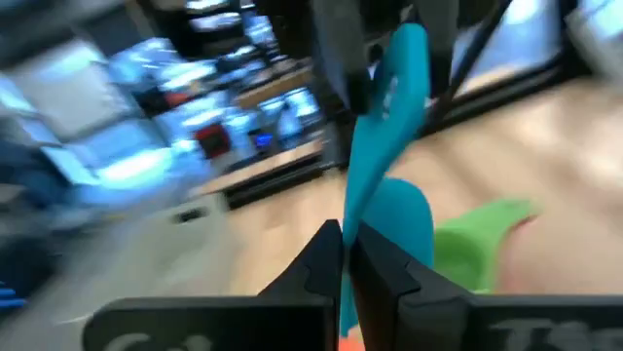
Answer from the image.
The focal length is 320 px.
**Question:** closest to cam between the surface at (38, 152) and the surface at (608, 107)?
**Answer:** surface at (608, 107)

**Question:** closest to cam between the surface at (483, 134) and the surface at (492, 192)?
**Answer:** surface at (492, 192)

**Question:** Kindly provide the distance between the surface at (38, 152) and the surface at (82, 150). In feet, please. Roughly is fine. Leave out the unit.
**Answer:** 2

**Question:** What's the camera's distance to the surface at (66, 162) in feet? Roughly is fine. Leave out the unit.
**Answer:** 13

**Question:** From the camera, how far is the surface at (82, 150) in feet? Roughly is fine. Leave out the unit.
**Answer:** 13

